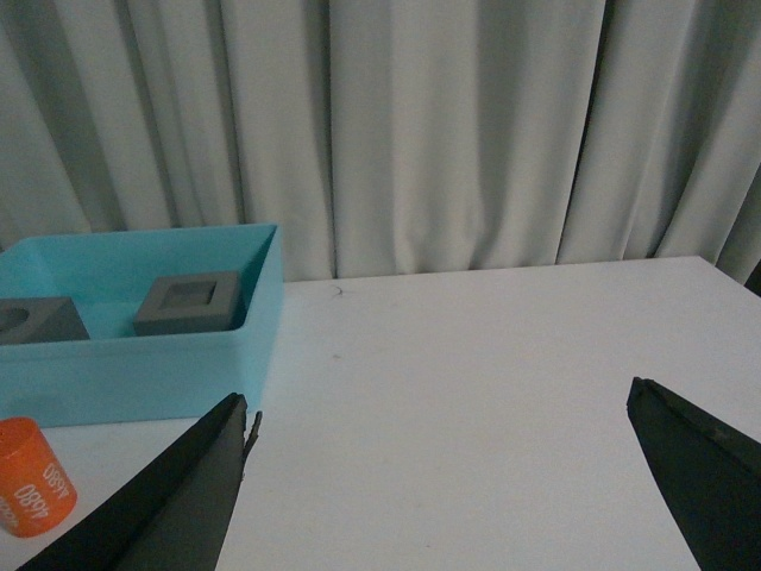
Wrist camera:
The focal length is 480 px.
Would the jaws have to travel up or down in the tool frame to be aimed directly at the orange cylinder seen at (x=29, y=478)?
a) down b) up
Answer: a)
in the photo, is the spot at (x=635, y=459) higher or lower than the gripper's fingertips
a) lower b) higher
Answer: a)
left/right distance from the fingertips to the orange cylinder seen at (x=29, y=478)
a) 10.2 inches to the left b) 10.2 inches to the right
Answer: a)
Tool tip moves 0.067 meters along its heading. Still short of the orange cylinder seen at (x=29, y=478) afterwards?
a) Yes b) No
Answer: a)
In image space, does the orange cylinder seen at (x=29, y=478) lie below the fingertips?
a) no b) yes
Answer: b)
